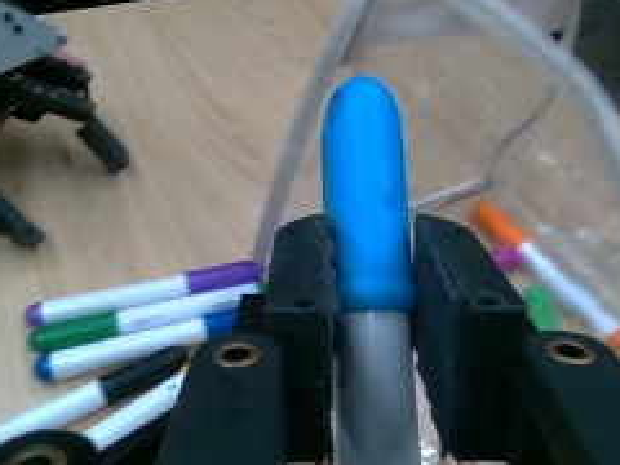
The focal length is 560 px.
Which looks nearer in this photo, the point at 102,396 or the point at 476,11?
the point at 476,11

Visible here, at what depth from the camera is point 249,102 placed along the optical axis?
18.94 inches

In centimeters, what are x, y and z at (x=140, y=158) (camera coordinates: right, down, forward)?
(-12.6, -5.5, 42.2)

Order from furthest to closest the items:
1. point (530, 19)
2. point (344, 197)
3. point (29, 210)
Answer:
point (29, 210) → point (530, 19) → point (344, 197)

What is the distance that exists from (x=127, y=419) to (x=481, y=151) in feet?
1.11

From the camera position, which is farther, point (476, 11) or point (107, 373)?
point (107, 373)

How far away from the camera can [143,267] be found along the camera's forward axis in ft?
1.17

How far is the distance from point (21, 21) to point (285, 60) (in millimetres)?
262

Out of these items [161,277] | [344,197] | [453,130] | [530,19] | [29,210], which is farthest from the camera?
[453,130]

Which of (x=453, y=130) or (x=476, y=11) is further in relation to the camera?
(x=453, y=130)

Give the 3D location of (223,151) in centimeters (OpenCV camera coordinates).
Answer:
(-6.7, -6.3, 43.7)

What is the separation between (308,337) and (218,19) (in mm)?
550

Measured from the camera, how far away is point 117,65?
49.7 centimetres

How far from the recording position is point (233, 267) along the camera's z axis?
344mm

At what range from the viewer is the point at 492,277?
0.08 meters

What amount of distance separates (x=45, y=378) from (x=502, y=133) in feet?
1.29

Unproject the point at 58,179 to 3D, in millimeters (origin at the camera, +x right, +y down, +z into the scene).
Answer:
(-178, -38, 400)

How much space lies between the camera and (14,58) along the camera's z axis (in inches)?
12.02

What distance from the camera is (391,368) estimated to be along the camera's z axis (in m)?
0.09

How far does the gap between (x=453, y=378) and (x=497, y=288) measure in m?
0.01

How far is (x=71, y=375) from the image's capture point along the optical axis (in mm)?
298

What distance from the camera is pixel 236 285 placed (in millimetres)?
338
